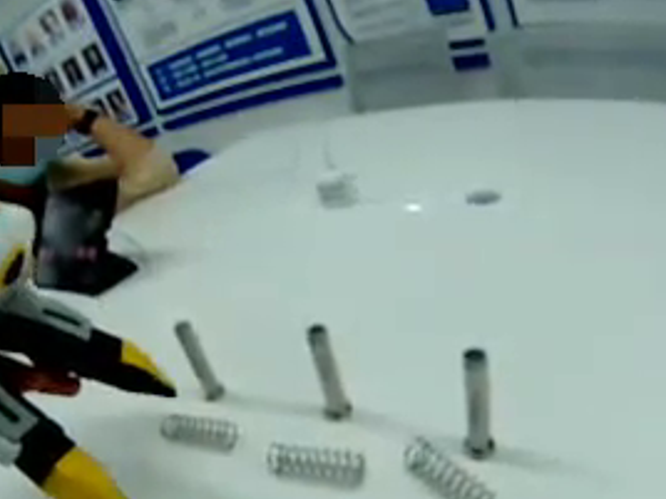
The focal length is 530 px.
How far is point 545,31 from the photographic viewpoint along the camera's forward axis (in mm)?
931

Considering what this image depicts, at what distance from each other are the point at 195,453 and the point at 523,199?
40.6cm

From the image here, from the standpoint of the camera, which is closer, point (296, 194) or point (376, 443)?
point (376, 443)

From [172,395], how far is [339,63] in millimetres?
2234

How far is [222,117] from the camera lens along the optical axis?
2.729 meters

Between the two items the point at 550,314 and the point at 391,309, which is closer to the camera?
the point at 550,314

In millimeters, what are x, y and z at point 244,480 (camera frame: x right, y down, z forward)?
(-45, 122, 256)

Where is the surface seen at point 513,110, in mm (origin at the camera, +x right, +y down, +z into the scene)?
(344, -276, 929)

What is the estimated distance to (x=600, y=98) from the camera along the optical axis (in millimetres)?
937

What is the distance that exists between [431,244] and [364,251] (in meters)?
0.063

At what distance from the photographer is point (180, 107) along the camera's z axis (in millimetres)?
2805

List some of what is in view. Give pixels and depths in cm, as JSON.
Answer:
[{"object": "pins", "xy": [326, 371], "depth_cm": 27.5}, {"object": "person", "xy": [36, 182], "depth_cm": 92.2}]

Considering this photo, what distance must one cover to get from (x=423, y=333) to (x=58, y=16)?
333.3 centimetres

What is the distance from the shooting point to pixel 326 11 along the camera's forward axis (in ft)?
7.239

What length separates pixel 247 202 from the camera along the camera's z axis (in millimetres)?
743

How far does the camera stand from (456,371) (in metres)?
0.303

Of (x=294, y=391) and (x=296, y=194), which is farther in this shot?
(x=296, y=194)

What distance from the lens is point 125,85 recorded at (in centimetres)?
285.6
